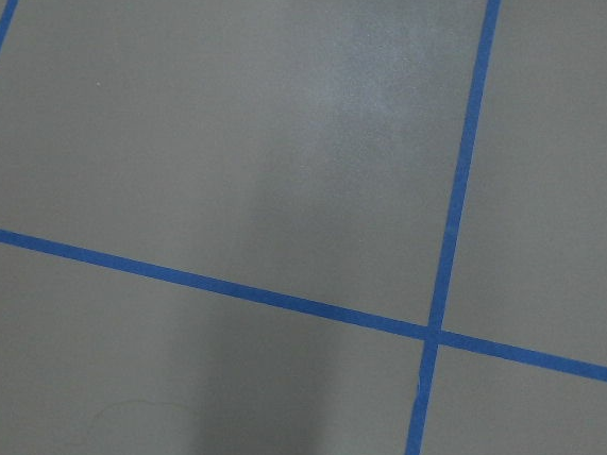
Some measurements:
Query: Looking at this photo, is pixel 108,454 or pixel 153,0 farther from where the picture was taken?
Result: Pixel 153,0
Query: Where along the depth axis is pixel 228,61, counting from the camera, in cm?
Result: 40.4 centimeters
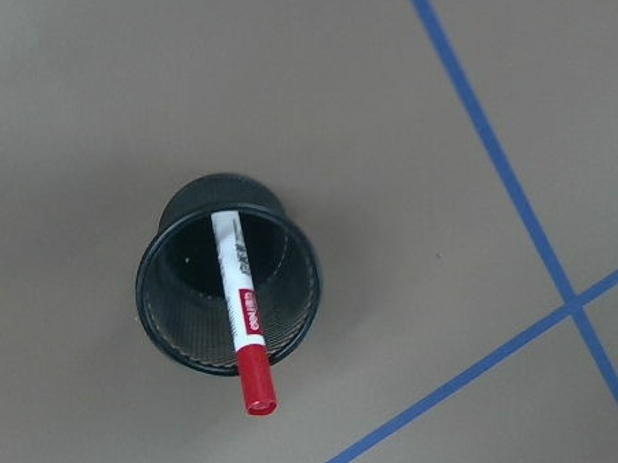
Query: Looking at this photo, is pixel 258,349 or pixel 259,136 farther from where the picture was taken?
Result: Pixel 259,136
Query: Where along the depth axis is pixel 7,295, counting from the camera, in cm?
Result: 40.6 centimeters
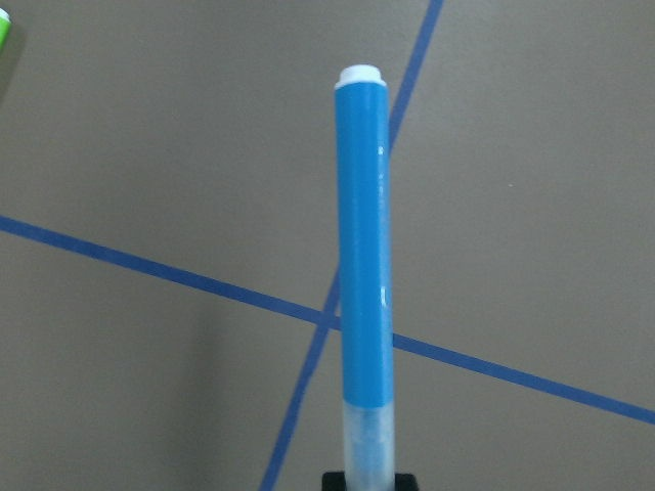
Query: Looking at this photo, is pixel 376,187 or pixel 470,95 farther from where the picture was taken?
Result: Pixel 470,95
Query: Where along the depth axis is pixel 242,143, counting from the camera, in cm?
Result: 34.3 centimeters
